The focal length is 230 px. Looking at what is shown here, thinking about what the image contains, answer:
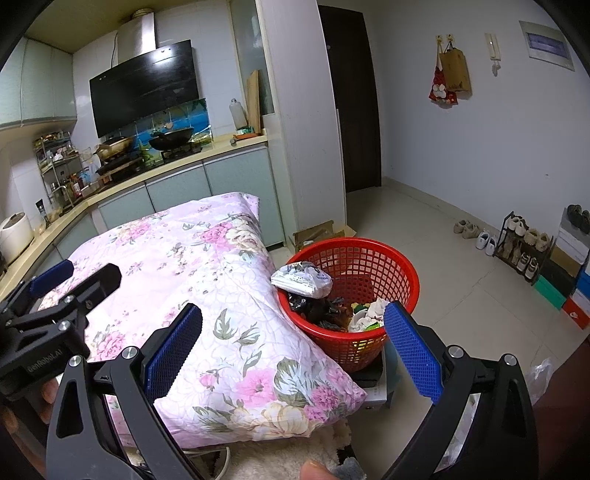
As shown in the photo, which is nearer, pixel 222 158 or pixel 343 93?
pixel 222 158

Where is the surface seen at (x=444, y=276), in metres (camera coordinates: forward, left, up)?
(1.104, -0.887, -0.196)

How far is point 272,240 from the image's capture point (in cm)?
155.2

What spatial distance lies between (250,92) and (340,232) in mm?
996

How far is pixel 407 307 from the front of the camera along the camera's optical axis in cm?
25.6

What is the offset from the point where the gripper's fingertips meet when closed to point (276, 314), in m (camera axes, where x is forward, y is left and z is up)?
(0.136, 0.021, -0.050)

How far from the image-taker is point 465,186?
1416 millimetres

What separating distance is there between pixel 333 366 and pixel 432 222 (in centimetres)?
177.1

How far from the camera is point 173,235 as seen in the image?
0.478m

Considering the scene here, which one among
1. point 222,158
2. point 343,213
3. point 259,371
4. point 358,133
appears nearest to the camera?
point 259,371

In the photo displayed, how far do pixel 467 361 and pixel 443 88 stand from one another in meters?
1.913

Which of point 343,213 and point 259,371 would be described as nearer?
point 259,371

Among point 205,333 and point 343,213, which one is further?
point 343,213

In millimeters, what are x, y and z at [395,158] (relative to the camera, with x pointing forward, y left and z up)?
(2089, -1068, 879)

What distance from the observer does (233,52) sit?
4.127 feet

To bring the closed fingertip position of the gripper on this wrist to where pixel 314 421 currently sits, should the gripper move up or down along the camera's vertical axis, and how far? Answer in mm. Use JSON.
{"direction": "down", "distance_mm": 121}

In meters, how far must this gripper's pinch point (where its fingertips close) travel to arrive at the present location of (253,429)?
0.137

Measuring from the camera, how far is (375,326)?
30.3 cm

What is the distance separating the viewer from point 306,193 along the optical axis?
116.9 centimetres

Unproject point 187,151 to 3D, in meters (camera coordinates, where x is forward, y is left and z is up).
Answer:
(1.283, 0.691, 0.595)

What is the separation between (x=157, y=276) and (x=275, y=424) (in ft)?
1.068

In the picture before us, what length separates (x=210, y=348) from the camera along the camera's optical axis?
0.733 ft

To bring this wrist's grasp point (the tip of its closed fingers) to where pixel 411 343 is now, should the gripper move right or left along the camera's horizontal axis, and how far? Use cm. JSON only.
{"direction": "right", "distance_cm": 4.7}

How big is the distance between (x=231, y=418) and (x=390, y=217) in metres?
1.847

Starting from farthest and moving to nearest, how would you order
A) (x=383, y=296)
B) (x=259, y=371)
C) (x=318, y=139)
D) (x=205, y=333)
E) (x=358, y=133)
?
(x=358, y=133) > (x=318, y=139) > (x=383, y=296) > (x=205, y=333) > (x=259, y=371)

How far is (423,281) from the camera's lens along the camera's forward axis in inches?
43.70

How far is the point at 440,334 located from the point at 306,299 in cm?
91.8
